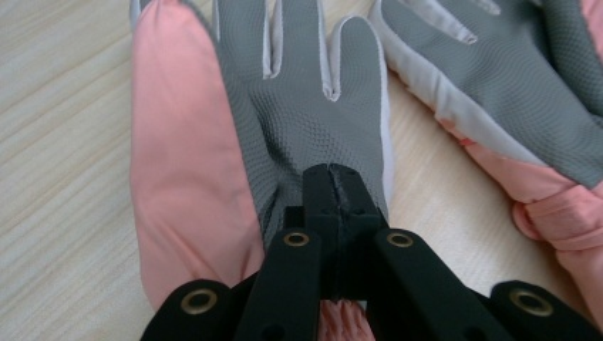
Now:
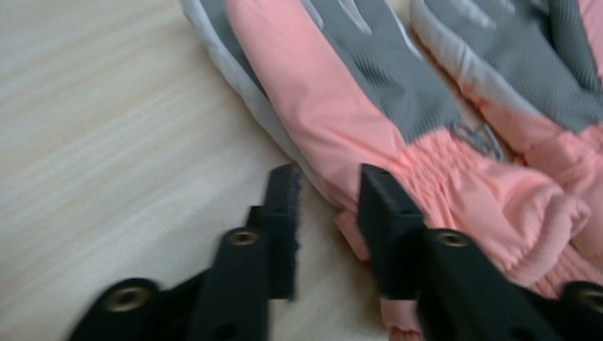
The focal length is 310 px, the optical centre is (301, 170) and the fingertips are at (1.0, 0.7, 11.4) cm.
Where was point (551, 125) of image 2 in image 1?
[555, 177]
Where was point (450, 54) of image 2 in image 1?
[421, 83]
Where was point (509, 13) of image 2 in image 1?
[493, 14]
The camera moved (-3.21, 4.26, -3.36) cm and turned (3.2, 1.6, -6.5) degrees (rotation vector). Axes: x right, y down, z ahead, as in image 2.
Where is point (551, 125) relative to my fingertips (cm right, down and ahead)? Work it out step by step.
In image 1: (555, 177)
Lens distortion: small
Corrected for the turn = (555, 177) rotated by (-3.2, -1.6, 6.5) degrees = (539, 222)
Shift in y = 222 − 125 = 97 px
Pixels from centre = 222 − 170 = 52 px
Depth = (focal length × move down − pixels from centre × move ahead) / shift = (310 × 4.26 − 52 × (-3.36)) / 97 = (1320.6 − (-174.72)) / 97 = 1495.32 / 97 = 15.4 cm
Right of the camera = (x − centre x) × depth / focal length = (551 − 301) × 15.4 / 310 = 12.4 cm
Down from the camera = (y − centre y) × depth / focal length = (125 − 170) × 15.4 / 310 = -2.2 cm
Offset = (right, down, depth) − fingertips = (12.4, -2.2, 15.4) − (1.0, 0.7, 11.4) = (11.4, -2.9, 4.0) cm
Is that point where the fingertips would close? no
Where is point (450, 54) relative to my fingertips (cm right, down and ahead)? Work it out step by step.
In image 1: (421, 83)
Lens distortion: small
Corrected for the turn = (421, 83) rotated by (-3.2, -1.6, 6.5) degrees = (418, 115)
Shift in y = 115 − 54 = 61 px
Pixels from centre = 115 − 170 = -55 px
Depth = (focal length × move down − pixels from centre × move ahead) / shift = (310 × 4.26 − (-55) × (-3.36)) / 61 = (1320.6 − 184.8) / 61 = 1135.8 / 61 = 18.6 cm
Right of the camera = (x − centre x) × depth / focal length = (450 − 301) × 18.6 / 310 = 8.9 cm
Down from the camera = (y − centre y) × depth / focal length = (54 − 170) × 18.6 / 310 = -7.0 cm
Offset = (right, down, depth) − fingertips = (8.9, -7.0, 18.6) − (1.0, 0.7, 11.4) = (7.9, -7.7, 7.2) cm
Is that point where the fingertips would close? no
